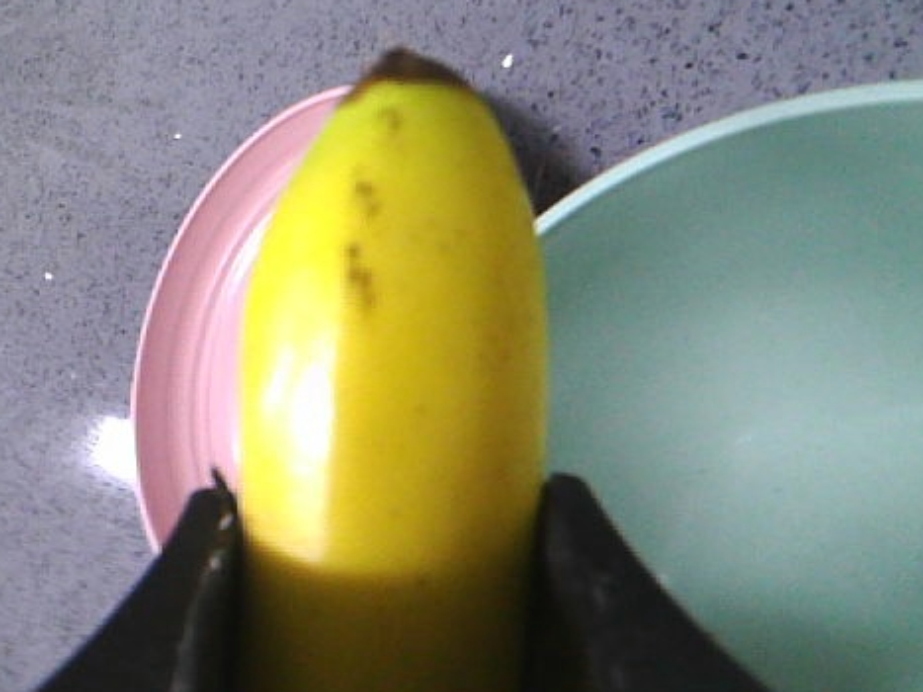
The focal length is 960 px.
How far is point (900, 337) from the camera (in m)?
0.206
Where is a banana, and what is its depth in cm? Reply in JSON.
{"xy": [394, 348], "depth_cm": 8.9}
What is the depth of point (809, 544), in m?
0.220
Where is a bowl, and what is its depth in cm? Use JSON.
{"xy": [763, 277], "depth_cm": 20.0}
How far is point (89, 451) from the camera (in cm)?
45.5
